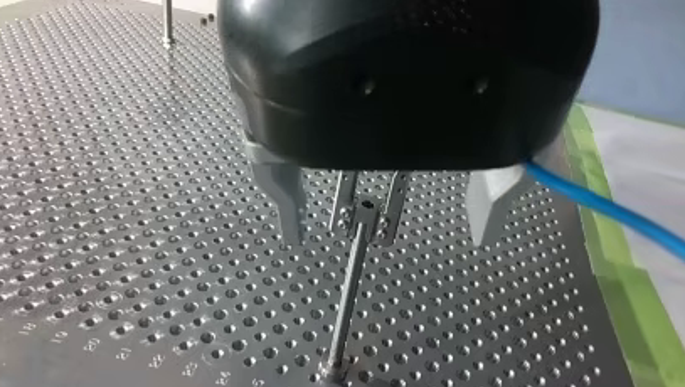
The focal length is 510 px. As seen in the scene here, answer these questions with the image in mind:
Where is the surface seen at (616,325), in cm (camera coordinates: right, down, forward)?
(20.5, 9.9, 37.7)

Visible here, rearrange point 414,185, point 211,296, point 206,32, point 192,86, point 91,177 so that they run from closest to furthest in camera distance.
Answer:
point 211,296 < point 91,177 < point 414,185 < point 192,86 < point 206,32

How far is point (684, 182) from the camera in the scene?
0.63 meters

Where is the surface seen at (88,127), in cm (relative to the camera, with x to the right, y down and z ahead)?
(-24.9, -6.5, 50.9)

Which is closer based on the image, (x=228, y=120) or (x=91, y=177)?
(x=91, y=177)

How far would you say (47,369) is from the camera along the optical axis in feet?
0.92

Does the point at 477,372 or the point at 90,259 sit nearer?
the point at 477,372

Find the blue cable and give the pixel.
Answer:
[611, 211]

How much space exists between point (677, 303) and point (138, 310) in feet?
1.35

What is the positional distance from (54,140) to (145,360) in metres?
0.28

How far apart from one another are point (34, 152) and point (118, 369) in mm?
260

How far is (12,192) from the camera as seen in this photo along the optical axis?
1.331 ft

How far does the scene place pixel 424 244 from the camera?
1.398ft

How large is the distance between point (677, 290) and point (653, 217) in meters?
0.13

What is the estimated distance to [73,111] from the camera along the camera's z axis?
528mm

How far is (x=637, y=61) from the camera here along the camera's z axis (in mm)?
930

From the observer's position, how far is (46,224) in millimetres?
380

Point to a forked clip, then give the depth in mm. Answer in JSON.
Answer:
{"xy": [364, 214], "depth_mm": 240}

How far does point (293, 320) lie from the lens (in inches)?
13.27
